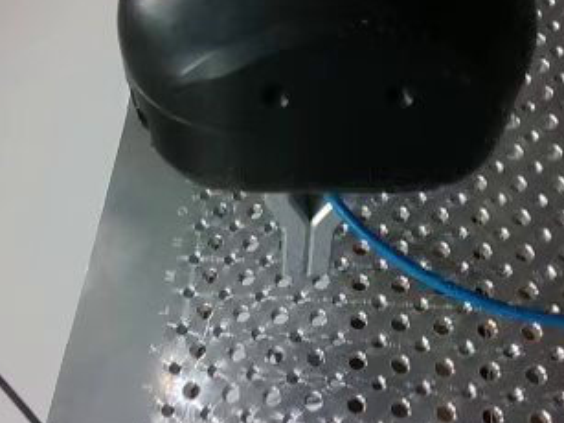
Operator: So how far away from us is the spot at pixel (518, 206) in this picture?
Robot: 29.6 centimetres.
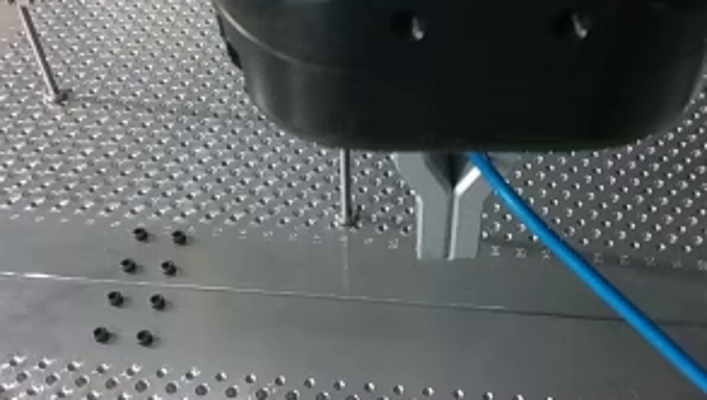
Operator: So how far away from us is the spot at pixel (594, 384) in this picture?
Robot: 49.3 centimetres.
